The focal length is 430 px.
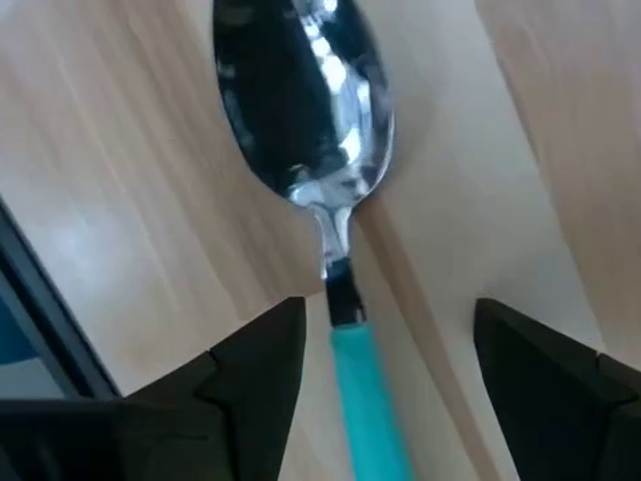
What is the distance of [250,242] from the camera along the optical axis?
0.114 meters

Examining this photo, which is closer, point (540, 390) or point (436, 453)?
point (540, 390)

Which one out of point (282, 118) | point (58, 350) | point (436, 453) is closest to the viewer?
point (282, 118)

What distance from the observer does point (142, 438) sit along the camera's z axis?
0.041m

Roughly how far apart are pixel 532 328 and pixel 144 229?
0.099 metres

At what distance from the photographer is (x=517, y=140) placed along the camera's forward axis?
0.297ft

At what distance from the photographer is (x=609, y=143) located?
86 mm

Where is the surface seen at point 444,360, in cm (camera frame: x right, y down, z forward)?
(3.2, 3.1, 10.9)

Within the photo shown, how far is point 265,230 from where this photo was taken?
0.368ft

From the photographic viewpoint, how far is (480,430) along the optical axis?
0.368 ft

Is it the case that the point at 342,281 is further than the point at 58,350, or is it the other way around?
the point at 58,350

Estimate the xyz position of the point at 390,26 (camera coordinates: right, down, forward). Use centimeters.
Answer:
(1.5, -4.6, 9.1)

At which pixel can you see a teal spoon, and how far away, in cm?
[329, 187], 9.7 cm

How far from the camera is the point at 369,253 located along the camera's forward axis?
4.18 inches

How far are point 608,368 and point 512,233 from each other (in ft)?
0.123

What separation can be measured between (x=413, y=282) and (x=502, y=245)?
0.023 m

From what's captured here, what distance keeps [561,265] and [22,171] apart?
14.4 centimetres

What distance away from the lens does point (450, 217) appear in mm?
99
